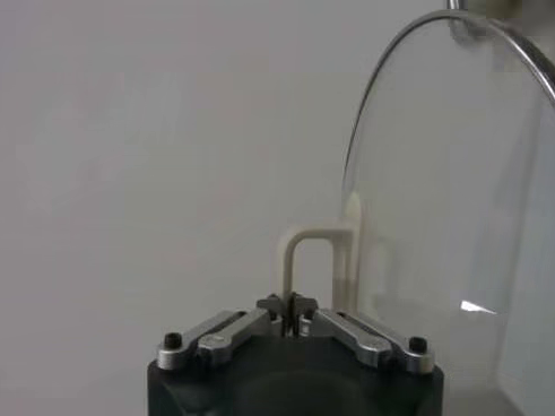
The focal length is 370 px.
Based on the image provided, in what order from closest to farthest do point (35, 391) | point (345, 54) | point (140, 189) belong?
point (345, 54), point (140, 189), point (35, 391)

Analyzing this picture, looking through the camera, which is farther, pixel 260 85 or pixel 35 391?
pixel 35 391

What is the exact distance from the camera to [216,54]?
1.856 ft

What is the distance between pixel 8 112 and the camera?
23.68 inches

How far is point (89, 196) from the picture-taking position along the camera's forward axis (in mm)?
615

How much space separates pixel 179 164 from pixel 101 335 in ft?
1.114

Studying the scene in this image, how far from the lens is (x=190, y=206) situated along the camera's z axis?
60.4 centimetres

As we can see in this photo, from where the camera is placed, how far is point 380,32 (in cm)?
54.3

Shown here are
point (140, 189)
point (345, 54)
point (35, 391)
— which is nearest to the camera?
point (345, 54)

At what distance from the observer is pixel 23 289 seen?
65.0cm

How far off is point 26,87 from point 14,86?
0.071ft

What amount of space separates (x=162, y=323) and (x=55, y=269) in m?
0.210

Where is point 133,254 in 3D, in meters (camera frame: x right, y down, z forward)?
(-0.244, 0.079, 0.624)

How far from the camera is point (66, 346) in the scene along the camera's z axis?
0.661 metres

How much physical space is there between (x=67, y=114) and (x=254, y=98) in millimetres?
309

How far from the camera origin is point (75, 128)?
23.54 inches

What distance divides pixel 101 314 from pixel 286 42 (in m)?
0.550

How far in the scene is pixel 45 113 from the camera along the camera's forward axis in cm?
59.8

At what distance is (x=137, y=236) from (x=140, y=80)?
0.827 feet

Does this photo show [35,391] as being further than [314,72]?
Yes

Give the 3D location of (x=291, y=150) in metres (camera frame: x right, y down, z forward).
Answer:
(0.020, -0.088, 0.578)

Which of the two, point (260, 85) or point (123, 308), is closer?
point (260, 85)

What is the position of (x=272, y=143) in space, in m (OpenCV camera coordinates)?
(-0.008, -0.101, 0.579)
